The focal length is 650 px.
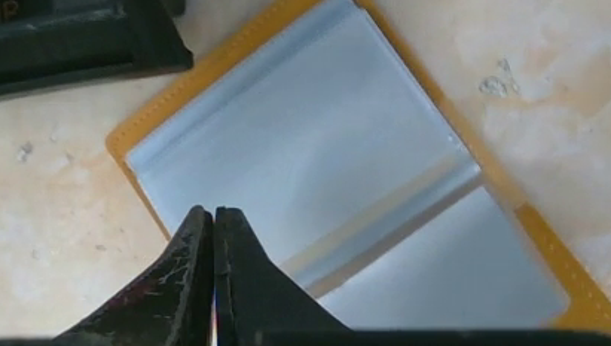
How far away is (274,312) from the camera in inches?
3.39

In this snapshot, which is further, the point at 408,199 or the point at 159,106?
the point at 159,106

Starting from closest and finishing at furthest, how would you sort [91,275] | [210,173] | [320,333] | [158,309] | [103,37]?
[320,333]
[158,309]
[103,37]
[210,173]
[91,275]

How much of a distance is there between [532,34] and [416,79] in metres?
0.036

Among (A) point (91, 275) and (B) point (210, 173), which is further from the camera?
(A) point (91, 275)

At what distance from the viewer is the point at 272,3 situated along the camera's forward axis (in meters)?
0.210

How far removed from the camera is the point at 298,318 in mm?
85

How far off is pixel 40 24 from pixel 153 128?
54 millimetres

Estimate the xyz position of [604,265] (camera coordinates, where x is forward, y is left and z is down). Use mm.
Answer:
(198, -86, 26)

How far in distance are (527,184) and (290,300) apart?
131 mm

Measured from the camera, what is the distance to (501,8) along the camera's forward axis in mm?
203

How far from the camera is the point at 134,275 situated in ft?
0.755

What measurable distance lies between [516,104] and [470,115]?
14 millimetres

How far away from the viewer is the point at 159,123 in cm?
22.2

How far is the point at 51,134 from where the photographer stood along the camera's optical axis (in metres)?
0.237

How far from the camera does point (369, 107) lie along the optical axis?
0.200 m

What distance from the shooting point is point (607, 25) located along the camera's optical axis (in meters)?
0.197

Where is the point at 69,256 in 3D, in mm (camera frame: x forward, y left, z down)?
(236, 89, 31)

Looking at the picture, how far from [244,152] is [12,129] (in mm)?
100

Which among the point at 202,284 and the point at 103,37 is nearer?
the point at 202,284

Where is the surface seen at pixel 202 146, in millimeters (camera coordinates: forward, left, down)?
(212, 35, -9)

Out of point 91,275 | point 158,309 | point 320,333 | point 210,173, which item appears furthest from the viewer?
point 91,275

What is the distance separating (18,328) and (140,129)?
0.093 metres
